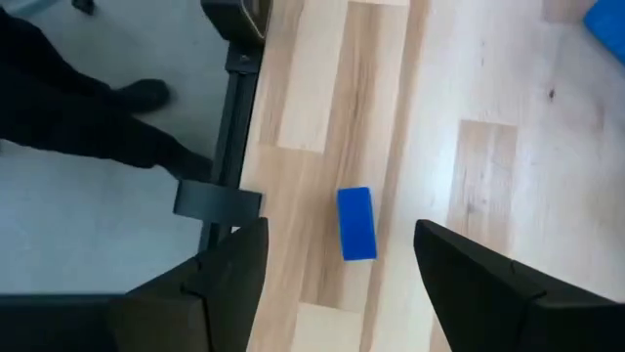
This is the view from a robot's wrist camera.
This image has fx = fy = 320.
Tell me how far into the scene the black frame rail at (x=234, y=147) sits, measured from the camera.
approximately 22.2 centimetres
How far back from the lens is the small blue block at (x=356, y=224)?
approximately 15.0 centimetres
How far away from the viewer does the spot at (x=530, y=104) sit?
approximately 20.9 centimetres
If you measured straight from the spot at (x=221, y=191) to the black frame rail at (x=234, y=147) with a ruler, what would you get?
approximately 3.3 centimetres
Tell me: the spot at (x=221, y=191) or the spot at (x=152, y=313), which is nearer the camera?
the spot at (x=152, y=313)
